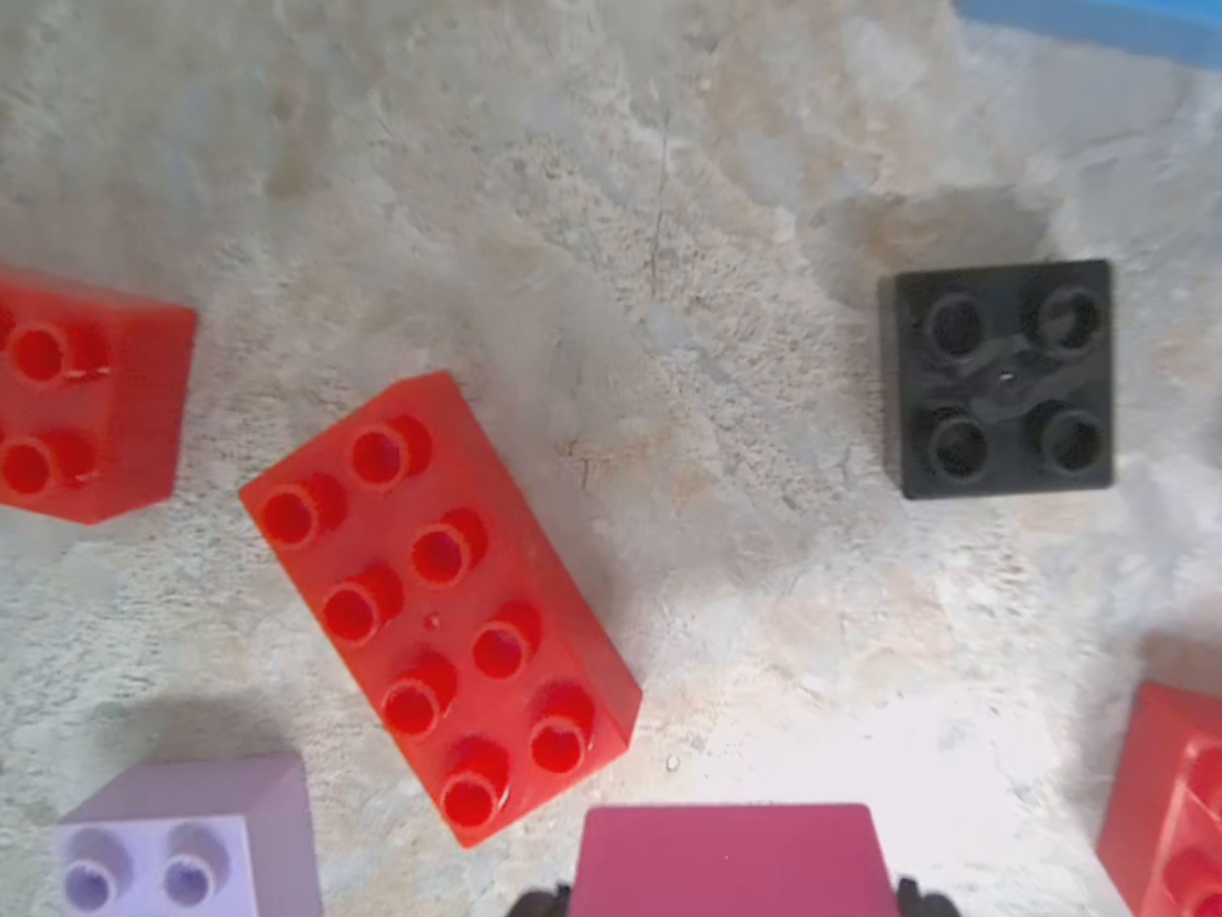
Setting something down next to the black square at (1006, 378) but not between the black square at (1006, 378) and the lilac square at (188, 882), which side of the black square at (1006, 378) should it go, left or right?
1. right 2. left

1

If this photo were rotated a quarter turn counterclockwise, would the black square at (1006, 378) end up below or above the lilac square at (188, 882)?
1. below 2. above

2

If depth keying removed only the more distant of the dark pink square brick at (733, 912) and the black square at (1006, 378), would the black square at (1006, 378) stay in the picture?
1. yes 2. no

2

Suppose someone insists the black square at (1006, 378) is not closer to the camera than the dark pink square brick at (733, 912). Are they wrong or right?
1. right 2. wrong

1

